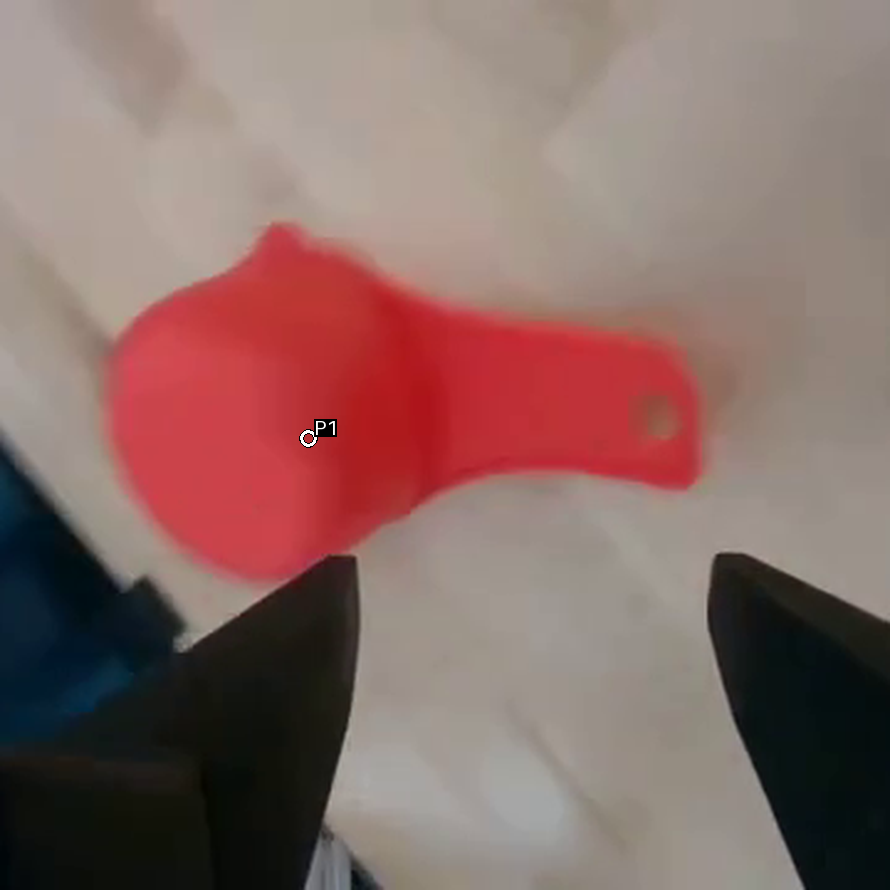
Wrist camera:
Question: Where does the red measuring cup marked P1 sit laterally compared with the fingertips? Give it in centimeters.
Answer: 4.0 centimeters left

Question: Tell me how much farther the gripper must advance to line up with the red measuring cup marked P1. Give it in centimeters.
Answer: 5.7 centimeters

